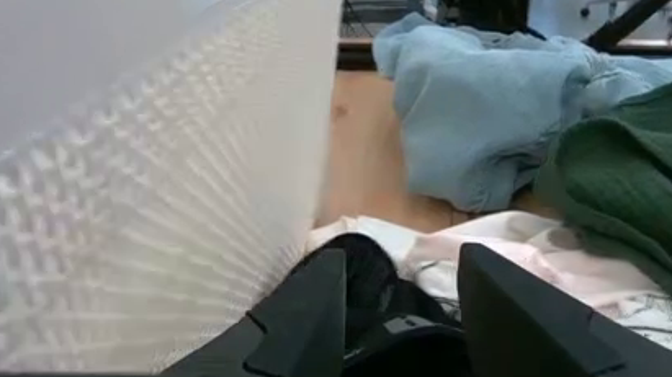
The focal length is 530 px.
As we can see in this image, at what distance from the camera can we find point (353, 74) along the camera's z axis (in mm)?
615

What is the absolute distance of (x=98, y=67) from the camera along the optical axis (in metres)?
0.09

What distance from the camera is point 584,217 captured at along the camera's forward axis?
269mm

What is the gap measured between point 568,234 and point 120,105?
249 millimetres

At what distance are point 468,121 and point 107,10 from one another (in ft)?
1.05

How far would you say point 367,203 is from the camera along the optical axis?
38.3 cm

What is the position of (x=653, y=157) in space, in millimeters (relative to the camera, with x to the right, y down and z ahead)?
(166, -16, 267)

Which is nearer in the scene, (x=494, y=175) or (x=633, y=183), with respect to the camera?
(x=633, y=183)

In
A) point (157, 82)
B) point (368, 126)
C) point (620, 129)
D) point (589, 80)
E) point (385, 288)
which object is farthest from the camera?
point (368, 126)

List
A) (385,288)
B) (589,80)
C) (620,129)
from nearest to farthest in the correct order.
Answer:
1. (385,288)
2. (620,129)
3. (589,80)

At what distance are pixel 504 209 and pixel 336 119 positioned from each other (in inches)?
7.93

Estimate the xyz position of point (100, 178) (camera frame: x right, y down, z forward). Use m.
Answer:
(-0.044, -0.002, 0.100)

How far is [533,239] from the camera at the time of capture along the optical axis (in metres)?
0.28

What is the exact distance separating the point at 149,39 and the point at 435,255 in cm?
19.0

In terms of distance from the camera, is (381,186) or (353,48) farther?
(353,48)

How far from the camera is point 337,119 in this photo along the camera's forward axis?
510mm

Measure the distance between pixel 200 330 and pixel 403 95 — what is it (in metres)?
0.28

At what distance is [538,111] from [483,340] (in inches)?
12.19

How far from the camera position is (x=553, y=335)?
0.07m

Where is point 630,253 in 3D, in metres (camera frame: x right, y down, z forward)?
(0.147, 0.033, 0.257)

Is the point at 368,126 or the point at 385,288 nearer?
the point at 385,288

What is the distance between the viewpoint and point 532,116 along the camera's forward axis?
14.40 inches

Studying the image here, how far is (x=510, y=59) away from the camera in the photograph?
37.7 cm
